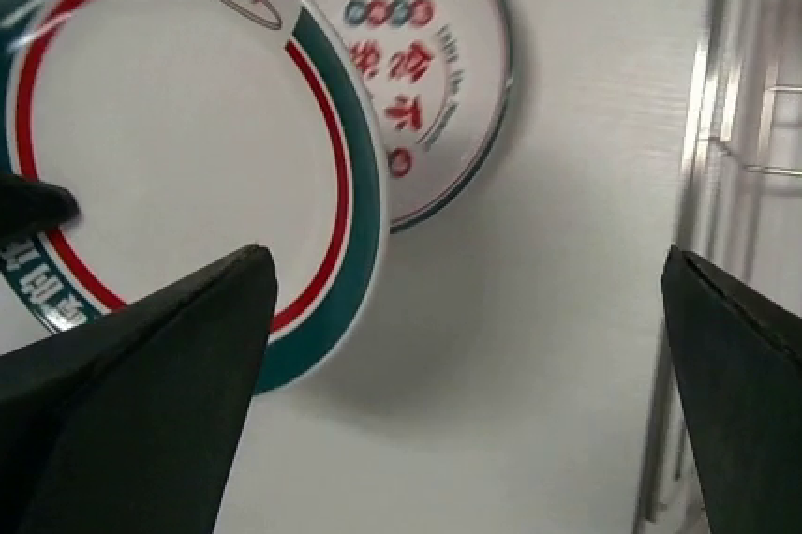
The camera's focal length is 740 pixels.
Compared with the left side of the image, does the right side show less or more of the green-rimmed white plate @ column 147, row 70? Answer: less
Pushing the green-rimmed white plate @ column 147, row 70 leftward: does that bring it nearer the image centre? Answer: no
